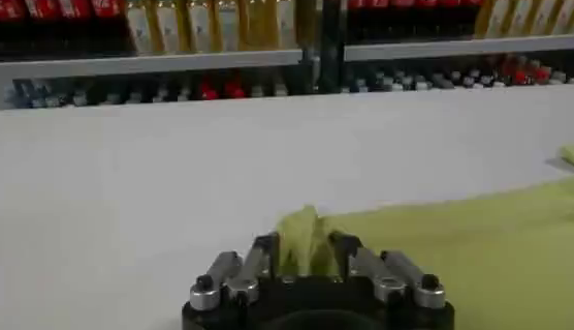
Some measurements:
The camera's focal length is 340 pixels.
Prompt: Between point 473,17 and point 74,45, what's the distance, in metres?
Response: 1.068

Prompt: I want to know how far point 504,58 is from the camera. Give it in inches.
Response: 42.3

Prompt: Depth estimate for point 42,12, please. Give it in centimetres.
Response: 78.5

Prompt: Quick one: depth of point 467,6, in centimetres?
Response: 94.6

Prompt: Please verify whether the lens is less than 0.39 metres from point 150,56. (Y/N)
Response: N

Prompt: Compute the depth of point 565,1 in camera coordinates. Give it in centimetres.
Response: 99.0

